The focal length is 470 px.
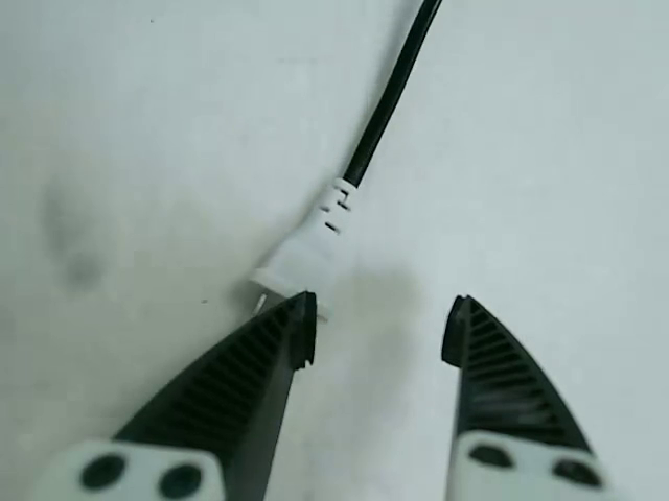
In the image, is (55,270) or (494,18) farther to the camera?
(494,18)

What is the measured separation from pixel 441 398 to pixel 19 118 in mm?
151

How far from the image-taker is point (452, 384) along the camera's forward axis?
155mm

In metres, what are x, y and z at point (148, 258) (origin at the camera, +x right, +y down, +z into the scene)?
(-0.056, 0.002, 0.135)

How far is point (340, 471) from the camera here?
0.471 feet

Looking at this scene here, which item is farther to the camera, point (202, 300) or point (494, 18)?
point (494, 18)

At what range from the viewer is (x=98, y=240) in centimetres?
13.3

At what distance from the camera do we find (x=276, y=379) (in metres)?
0.105

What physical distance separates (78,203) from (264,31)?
0.249 ft

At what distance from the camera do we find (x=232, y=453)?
0.082m

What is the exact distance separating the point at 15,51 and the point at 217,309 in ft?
0.304

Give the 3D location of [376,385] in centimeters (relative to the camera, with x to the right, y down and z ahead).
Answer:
(1.0, 4.3, 14.9)

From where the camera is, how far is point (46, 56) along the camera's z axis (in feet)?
0.441

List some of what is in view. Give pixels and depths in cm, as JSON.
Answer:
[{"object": "plug", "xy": [303, 256], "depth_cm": 14.3}]

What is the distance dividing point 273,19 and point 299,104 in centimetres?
2.8

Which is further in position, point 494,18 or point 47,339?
point 494,18

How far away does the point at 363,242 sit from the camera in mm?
152

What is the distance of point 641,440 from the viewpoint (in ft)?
0.556
